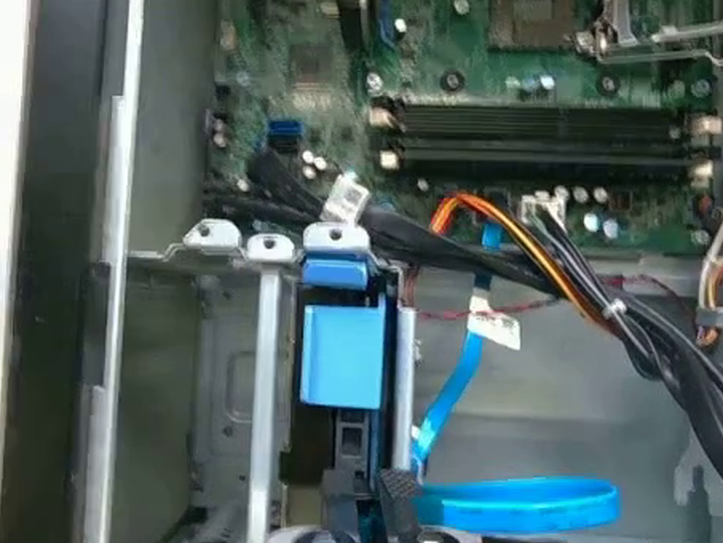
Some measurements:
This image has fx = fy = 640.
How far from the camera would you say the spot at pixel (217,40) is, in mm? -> 315 millimeters.
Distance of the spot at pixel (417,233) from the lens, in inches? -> 9.6 inches.
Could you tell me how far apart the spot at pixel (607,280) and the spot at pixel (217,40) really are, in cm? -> 22.6 centimeters.
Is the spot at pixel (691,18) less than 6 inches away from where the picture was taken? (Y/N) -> N.
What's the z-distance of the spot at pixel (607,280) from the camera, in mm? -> 312 millimeters.
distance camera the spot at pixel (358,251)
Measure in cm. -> 17.0 centimeters.
